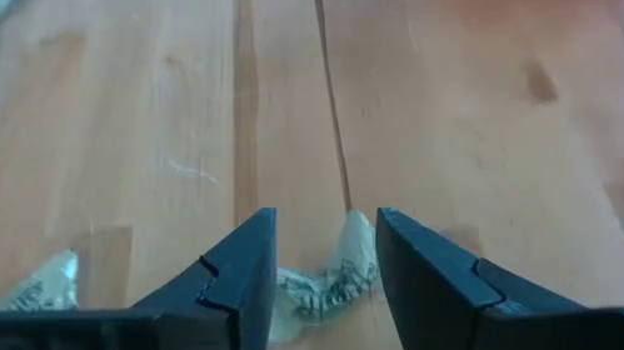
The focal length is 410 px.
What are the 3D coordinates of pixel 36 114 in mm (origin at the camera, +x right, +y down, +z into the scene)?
(-143, -31, 204)

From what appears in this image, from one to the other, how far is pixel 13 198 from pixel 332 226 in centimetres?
14.9

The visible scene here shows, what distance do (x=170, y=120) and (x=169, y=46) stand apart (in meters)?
0.048

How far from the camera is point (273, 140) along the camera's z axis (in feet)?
0.562

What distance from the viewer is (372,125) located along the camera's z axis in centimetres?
16.6

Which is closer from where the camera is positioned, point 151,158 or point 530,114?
point 530,114

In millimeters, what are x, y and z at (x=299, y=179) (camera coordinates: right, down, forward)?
(-5, 2, 161)

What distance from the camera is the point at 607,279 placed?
12.8 centimetres

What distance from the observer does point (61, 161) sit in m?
0.187

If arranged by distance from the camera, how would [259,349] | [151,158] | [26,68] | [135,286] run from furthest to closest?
[26,68], [151,158], [135,286], [259,349]

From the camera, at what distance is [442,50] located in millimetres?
177

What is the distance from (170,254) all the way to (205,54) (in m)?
0.102

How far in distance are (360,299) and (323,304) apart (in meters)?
0.013

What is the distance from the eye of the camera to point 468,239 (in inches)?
5.52

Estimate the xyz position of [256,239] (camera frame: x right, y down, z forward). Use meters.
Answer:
(-0.011, 0.013, 0.084)

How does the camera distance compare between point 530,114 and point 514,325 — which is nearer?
point 514,325

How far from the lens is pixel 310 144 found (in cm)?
16.7

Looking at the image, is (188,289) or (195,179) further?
(195,179)

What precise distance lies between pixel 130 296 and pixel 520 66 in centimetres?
17.8

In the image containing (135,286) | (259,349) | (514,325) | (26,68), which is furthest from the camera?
(26,68)

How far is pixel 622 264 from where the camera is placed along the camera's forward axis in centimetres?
12.9

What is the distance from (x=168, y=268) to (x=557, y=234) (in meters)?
0.137

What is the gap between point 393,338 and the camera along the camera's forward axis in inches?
5.16
